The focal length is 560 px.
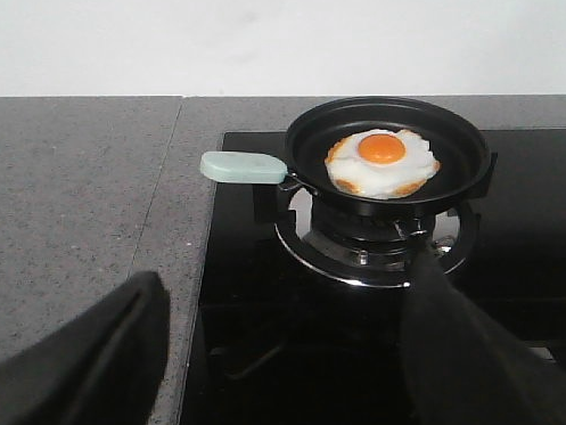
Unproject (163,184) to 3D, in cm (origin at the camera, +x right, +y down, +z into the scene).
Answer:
(-12.0, -2.9, 56.2)

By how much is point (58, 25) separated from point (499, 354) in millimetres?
689

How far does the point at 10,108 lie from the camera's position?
690 mm

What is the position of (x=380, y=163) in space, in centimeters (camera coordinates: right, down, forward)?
(8.0, -4.0, 45.0)

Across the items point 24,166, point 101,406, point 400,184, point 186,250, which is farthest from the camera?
point 24,166

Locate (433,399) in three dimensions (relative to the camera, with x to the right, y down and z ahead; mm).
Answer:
(28, 34, 105)

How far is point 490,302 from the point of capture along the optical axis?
0.43 metres

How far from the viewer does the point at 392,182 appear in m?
0.43

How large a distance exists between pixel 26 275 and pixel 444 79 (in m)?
0.53

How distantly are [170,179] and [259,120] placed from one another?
151 millimetres

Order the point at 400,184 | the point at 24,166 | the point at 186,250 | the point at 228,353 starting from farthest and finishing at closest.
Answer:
the point at 24,166, the point at 186,250, the point at 400,184, the point at 228,353

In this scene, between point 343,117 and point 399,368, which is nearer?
point 399,368

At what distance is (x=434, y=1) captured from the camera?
0.64m

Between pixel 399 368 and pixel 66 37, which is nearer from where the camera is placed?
pixel 399 368

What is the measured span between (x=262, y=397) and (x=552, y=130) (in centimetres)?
47.4

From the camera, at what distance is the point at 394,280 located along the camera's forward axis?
1.431 ft

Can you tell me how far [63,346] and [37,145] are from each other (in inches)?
23.43

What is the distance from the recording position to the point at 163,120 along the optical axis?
26.29 inches

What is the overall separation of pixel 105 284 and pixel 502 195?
0.37m

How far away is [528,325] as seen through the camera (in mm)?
409

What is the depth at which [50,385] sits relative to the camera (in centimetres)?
7.5

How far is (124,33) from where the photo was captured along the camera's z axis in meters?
0.67

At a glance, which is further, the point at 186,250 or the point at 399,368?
the point at 186,250
